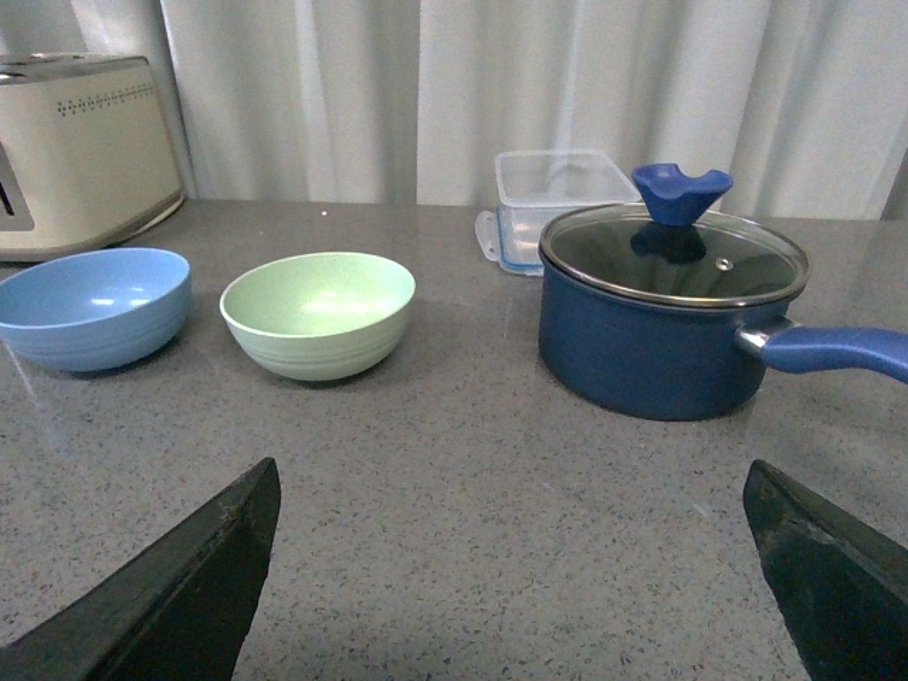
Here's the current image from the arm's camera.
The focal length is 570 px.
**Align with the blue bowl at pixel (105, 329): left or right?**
Left, that's it.

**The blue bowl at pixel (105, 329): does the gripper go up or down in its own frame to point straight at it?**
Move down.

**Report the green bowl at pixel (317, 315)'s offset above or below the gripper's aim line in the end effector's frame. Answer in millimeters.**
Move 131 millimeters down.

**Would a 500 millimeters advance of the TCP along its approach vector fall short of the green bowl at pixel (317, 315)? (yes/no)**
No.

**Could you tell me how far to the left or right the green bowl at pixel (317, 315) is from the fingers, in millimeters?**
117 millimeters left or so.

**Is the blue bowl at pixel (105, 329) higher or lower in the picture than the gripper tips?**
The blue bowl at pixel (105, 329) is higher in the picture.

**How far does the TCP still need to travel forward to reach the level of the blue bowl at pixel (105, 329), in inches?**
9.6 inches.

